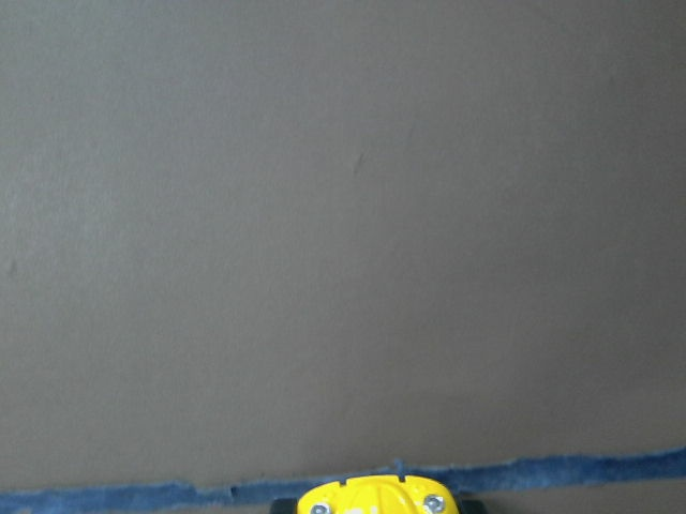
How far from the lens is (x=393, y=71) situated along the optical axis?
178mm

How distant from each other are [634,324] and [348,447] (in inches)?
3.99

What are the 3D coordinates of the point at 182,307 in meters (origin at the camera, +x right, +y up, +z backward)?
(-0.055, -0.016, -0.170)

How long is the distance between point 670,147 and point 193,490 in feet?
0.647

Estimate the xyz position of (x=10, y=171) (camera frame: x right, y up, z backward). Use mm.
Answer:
(-120, 32, -179)

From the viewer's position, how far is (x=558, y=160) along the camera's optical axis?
6.73 inches

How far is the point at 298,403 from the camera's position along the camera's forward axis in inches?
6.49

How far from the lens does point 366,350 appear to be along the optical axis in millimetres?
166

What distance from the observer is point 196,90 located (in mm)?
180

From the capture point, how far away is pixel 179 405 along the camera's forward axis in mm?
166

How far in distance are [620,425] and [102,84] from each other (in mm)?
213

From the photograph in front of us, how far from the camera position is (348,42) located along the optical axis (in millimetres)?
180

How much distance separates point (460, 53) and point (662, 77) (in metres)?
0.071

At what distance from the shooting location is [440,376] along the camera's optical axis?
0.537 feet

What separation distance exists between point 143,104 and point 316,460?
0.139m

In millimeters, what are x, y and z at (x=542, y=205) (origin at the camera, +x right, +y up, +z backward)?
(68, 19, -169)

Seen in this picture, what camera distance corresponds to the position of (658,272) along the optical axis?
0.165m

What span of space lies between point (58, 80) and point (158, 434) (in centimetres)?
13.3
